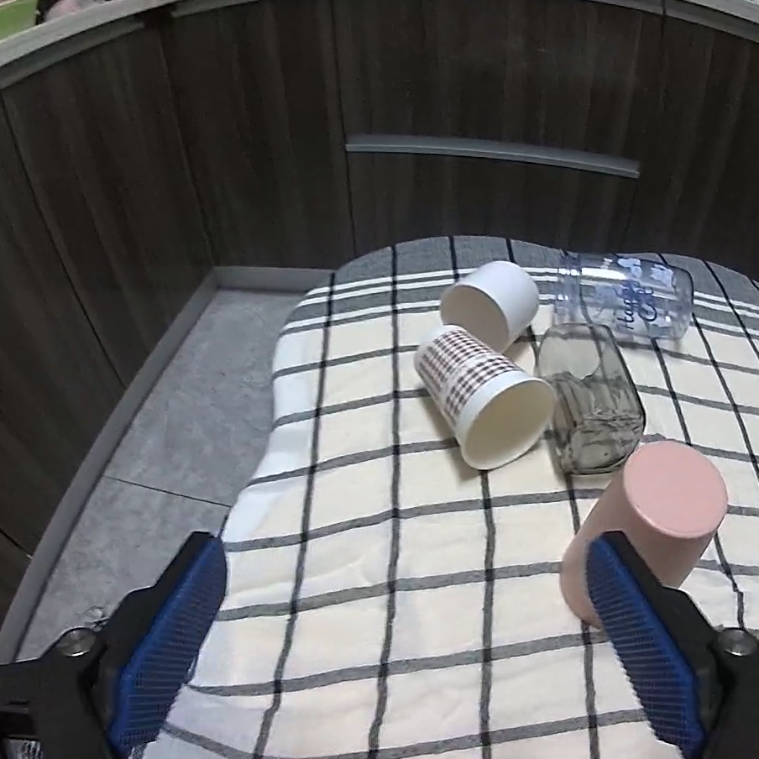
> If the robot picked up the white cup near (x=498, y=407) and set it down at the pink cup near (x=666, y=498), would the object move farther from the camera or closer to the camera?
closer
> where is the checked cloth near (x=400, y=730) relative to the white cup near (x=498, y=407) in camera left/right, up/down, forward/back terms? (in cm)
left: 6.1 centimetres / down: 17.5 centimetres / back: 8.2 centimetres
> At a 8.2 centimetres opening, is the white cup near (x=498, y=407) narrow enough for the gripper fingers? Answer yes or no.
yes
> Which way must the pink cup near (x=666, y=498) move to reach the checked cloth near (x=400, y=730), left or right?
left
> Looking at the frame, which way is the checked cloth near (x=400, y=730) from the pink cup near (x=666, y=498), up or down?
down
